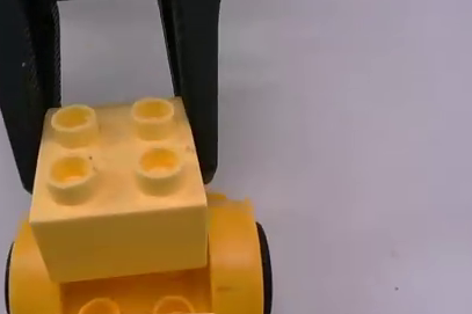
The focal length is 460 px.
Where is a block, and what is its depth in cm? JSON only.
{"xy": [120, 198], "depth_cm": 8.6}
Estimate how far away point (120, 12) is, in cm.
25.2
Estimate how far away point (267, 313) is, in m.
0.113
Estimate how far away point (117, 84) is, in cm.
20.3
